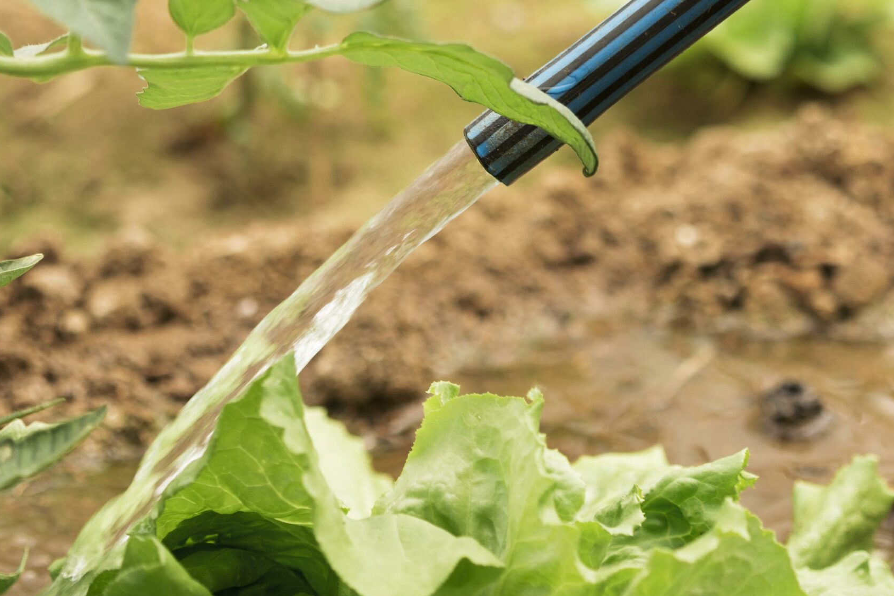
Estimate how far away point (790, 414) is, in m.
2.63
